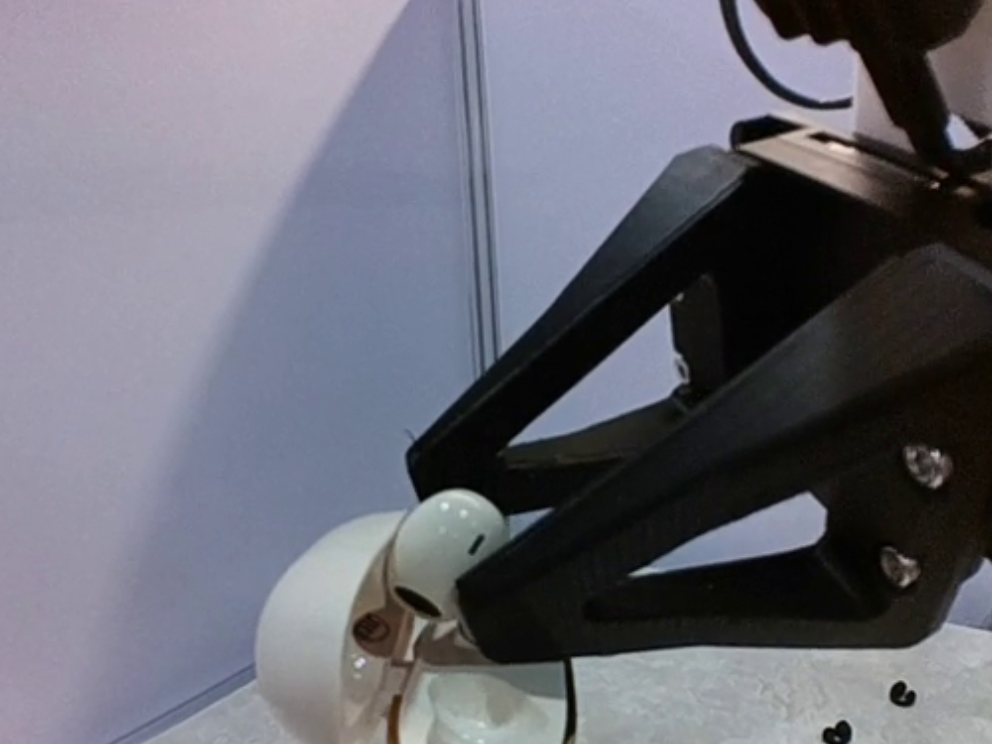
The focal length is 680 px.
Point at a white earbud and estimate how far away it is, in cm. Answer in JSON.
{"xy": [453, 528], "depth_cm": 9.0}
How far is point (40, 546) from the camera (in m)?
0.492
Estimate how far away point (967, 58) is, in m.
0.063
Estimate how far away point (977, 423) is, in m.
0.063
